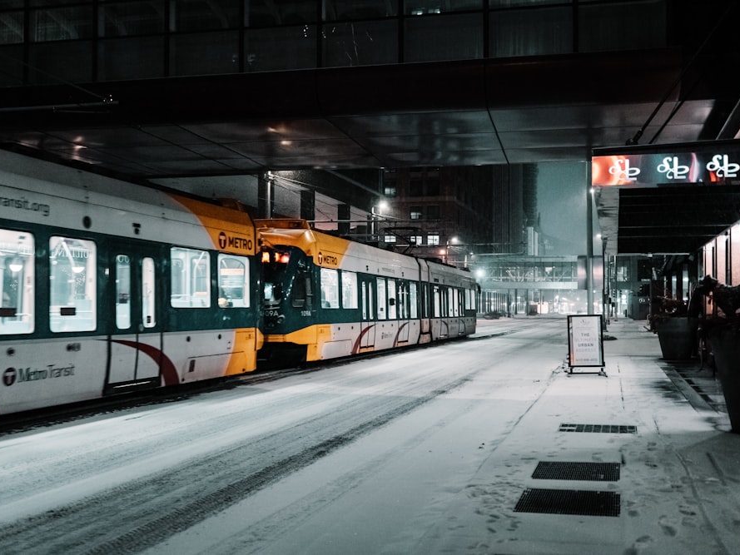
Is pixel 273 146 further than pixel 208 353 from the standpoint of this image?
Yes

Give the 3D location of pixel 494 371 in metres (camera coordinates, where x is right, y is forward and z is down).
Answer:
(3.06, 19.69, 2.30)

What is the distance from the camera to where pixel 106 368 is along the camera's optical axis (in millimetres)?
11861

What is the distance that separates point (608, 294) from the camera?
75.5 meters

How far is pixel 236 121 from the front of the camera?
61.2 feet

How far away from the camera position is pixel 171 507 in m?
6.47

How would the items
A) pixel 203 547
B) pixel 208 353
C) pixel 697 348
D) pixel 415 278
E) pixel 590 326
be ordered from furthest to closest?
pixel 415 278 → pixel 697 348 → pixel 590 326 → pixel 208 353 → pixel 203 547

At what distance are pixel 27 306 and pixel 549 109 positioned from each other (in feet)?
37.9

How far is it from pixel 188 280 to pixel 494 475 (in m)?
8.29

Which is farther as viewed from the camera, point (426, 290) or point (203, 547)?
point (426, 290)

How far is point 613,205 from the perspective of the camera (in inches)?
739

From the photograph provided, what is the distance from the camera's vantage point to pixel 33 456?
863 cm

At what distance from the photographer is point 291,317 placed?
64.8 feet

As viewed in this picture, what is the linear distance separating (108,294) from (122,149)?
36.0 feet

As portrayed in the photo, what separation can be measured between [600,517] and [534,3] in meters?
15.0

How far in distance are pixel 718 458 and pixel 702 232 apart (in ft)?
54.4

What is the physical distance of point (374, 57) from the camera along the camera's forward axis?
1933 centimetres

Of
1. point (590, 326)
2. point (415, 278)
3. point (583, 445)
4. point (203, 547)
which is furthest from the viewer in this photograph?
point (415, 278)

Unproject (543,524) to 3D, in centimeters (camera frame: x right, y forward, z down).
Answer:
(127, 586, 180)

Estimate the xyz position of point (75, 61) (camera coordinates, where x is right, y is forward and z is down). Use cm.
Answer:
(-746, 2036, -548)

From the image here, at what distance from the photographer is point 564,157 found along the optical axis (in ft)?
75.5

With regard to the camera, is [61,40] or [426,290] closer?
[61,40]

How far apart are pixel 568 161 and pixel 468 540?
64.6 feet
